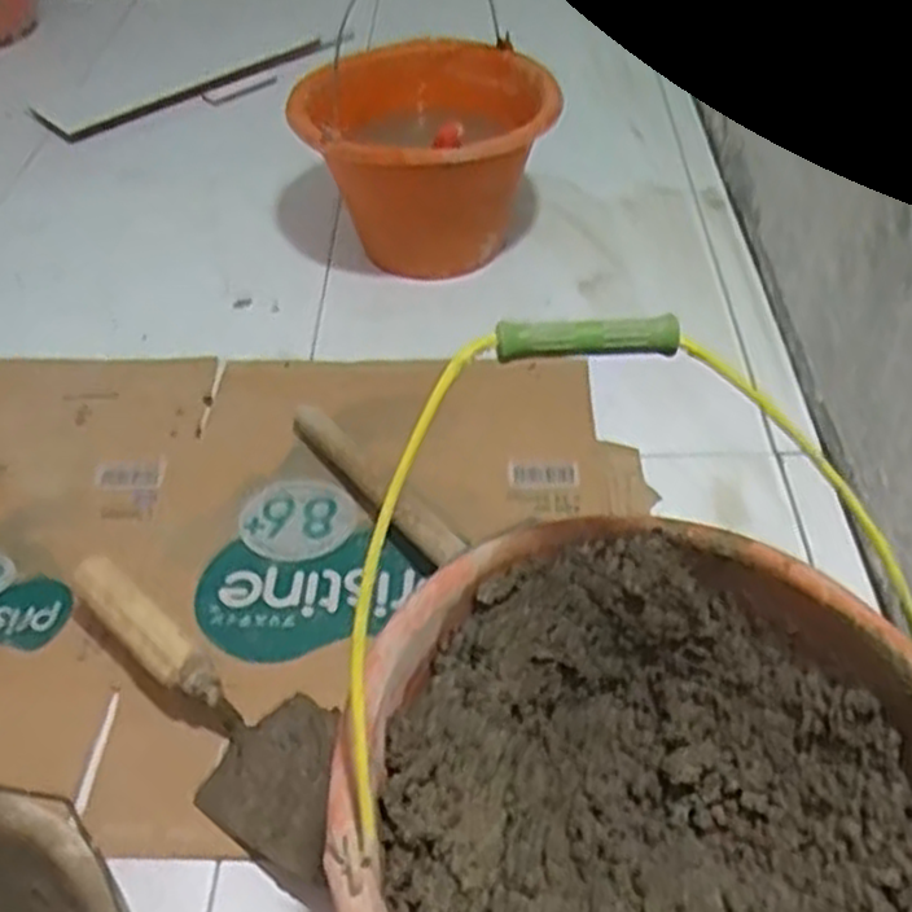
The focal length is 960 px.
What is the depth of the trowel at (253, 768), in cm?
62.2
